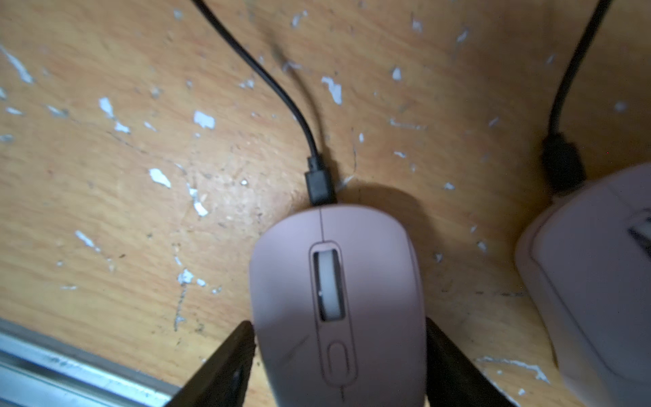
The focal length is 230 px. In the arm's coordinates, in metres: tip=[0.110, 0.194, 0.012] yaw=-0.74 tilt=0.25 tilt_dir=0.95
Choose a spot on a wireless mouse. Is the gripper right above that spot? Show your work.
Wireless mouse: at (584, 248)
Where the gripper would land: (341, 318)
Error right in the picture ≈ 0.074 m
Error up in the picture ≈ 0.042 m
Picture right, in the arm's axes = (cos(yaw), sin(yaw)) = (cos(-0.74), sin(-0.74)) = (0.738, -0.674)
Picture up, in the arm's axes = (-sin(yaw), cos(yaw)) = (0.674, 0.738)
Move = error right × picture right + error up × picture up = 0.074 × (0.738, -0.674) + 0.042 × (0.674, 0.738) = (0.083, -0.019) m
Goal = tip + move = (0.110, 0.194) + (0.083, -0.019) = (0.193, 0.175) m
Distance to move = √(0.083² + (-0.019)²) = 0.085 m
Lined up (within 0.02 m)? 0.085 ≥ 0.02, so no
